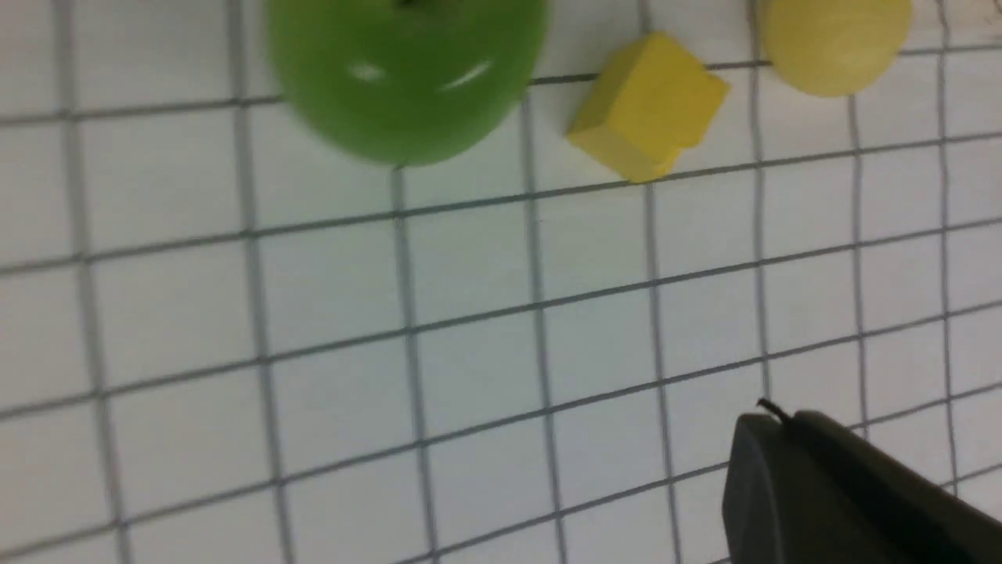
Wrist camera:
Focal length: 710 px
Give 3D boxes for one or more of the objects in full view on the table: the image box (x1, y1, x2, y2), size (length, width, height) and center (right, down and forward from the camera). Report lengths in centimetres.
1. yellow block: [568, 33, 730, 183], [4.1, 3.7, 3.3], [4.8, -5.9, 25.0] cm

